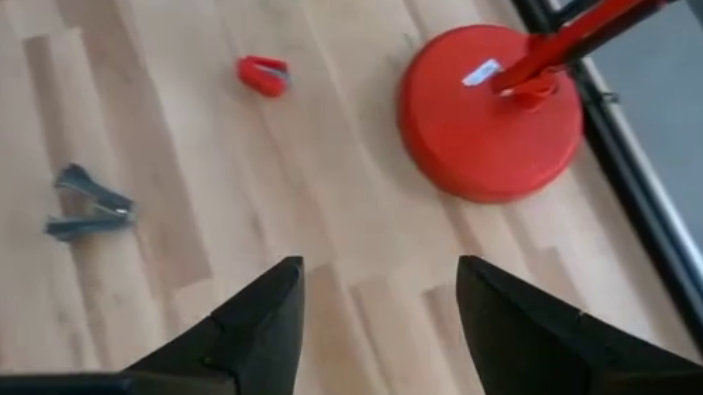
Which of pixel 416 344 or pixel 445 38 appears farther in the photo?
pixel 445 38

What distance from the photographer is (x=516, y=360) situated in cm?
7.8

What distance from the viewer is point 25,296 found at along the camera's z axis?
0.991 feet

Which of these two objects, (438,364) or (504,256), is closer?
(438,364)

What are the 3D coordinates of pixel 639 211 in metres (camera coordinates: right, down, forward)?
(0.228, 0.011, 0.359)

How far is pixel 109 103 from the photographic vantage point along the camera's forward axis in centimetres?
34.5

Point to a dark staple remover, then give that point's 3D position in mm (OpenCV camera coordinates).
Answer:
(110, 207), at (-167, 7, 310)

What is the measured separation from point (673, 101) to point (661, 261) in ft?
4.474

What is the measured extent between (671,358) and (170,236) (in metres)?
0.315

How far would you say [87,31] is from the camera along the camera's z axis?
35.9 cm

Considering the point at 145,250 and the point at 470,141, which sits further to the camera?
the point at 470,141

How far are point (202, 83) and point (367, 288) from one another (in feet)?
0.678

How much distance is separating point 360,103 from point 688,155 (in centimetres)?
143.0

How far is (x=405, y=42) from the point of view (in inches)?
15.30

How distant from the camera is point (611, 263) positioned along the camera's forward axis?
0.355 m

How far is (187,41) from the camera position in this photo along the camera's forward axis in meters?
0.367

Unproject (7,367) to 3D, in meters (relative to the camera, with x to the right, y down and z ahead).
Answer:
(-0.226, 0.112, 0.290)

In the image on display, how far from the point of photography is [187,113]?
350mm
